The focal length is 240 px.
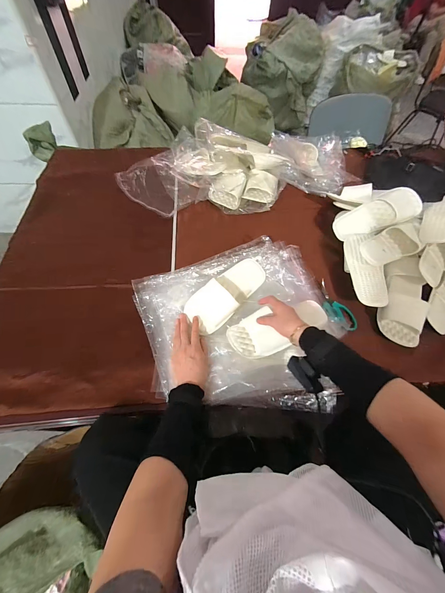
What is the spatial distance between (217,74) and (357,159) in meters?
1.186

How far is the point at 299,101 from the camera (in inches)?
88.69

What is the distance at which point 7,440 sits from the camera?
3.706ft

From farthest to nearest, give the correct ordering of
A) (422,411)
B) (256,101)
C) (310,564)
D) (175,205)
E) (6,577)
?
(256,101) → (175,205) → (6,577) → (422,411) → (310,564)

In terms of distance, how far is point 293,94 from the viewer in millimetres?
2195

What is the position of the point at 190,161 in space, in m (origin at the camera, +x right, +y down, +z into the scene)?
(-0.108, -0.459, 0.814)

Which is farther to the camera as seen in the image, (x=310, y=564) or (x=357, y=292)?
(x=357, y=292)

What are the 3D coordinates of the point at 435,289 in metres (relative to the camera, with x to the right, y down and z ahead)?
(0.563, -0.017, 0.635)

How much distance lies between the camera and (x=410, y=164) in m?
0.800

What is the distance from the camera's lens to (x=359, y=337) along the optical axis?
586mm

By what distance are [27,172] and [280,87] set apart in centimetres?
212.5

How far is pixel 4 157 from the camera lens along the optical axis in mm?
1456

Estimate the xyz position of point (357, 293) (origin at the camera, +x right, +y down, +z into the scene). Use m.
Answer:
(0.345, -0.007, 0.613)

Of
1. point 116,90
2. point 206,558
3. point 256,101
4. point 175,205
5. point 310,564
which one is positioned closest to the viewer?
point 310,564

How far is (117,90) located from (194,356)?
1.776 meters

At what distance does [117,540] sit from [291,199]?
2.963ft

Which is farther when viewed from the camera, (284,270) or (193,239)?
(193,239)

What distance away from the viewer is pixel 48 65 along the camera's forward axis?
1045mm

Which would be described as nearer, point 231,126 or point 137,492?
point 137,492

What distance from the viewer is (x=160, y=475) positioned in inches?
12.02

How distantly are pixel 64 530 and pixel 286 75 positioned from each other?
117.78 inches

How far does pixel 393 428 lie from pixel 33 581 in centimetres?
70.8

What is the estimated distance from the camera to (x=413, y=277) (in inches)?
24.79
